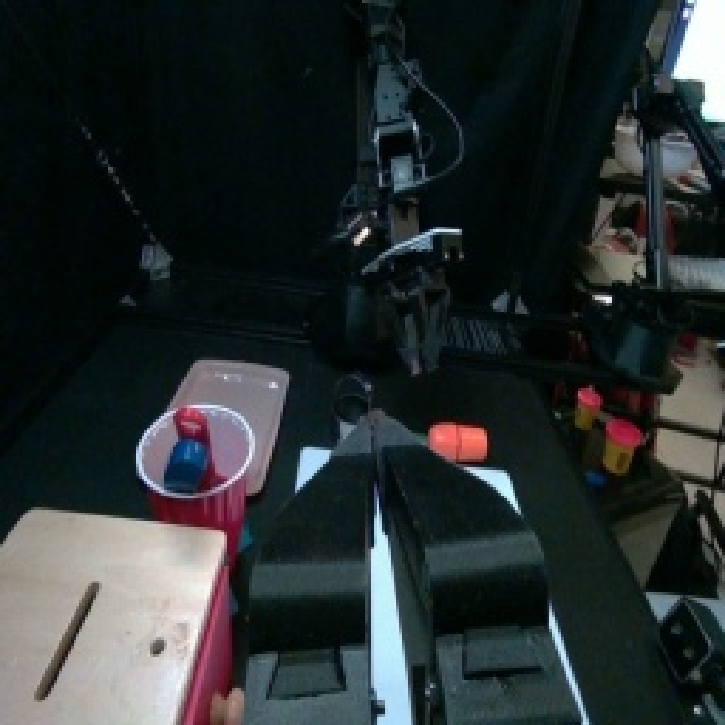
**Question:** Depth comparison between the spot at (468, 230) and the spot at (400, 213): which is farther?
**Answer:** spot at (468, 230)

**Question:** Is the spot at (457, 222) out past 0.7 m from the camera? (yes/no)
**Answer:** yes

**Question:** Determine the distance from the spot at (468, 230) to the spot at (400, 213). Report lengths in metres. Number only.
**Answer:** 0.44

